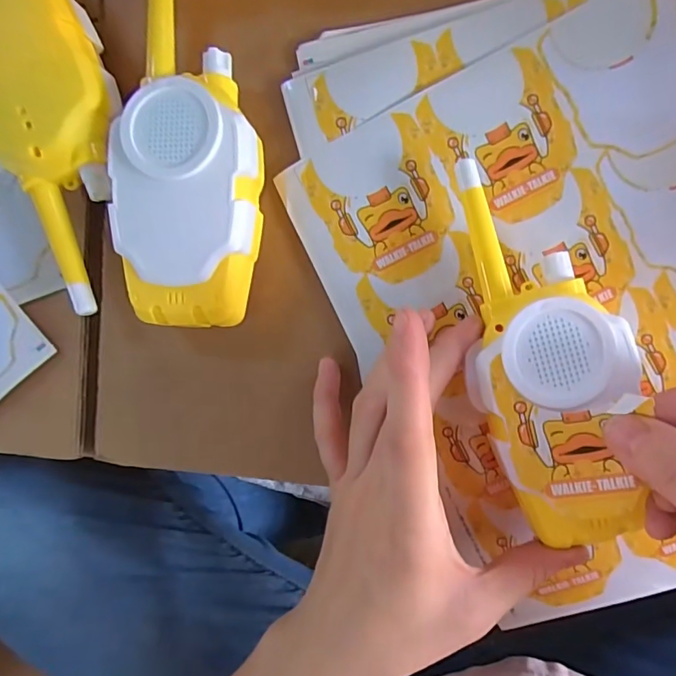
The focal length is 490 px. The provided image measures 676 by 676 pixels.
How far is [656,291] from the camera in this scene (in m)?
0.217

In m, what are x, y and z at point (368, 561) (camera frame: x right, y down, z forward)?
(0.012, 0.088, 0.186)

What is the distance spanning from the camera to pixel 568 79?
0.737 feet

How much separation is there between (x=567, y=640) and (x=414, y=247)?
1.047 ft

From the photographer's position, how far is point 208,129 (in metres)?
0.222

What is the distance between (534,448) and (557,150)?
13.6 centimetres

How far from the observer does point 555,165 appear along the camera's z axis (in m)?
0.225

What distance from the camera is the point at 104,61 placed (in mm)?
267

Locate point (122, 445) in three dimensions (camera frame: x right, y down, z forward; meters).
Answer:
(-0.114, 0.058, 0.266)

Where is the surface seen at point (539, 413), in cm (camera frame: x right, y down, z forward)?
(8.1, 3.0, 19.0)

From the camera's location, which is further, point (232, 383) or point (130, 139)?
point (232, 383)

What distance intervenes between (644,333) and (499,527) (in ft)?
0.374

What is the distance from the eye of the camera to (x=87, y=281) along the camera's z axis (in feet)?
0.822

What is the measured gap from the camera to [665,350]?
8.49 inches

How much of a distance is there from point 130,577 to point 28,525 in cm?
6.3

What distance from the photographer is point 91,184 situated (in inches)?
9.69

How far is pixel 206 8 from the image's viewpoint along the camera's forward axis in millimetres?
259

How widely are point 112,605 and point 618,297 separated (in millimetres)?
319

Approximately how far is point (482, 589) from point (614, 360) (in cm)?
10.7

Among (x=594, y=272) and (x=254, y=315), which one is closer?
(x=594, y=272)
